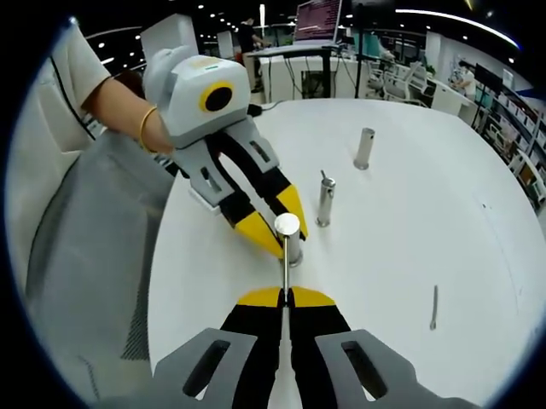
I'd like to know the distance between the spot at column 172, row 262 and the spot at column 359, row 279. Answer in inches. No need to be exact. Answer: Close to 8 in.
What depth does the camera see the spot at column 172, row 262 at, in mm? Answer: About 188 mm.
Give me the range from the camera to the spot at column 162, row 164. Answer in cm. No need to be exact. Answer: That's 62 cm.
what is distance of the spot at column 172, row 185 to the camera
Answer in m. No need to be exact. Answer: Estimated at 0.29 m.
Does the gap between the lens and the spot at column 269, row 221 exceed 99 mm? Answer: Yes.
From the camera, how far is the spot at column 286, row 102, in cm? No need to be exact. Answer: The spot at column 286, row 102 sits about 47 cm away.
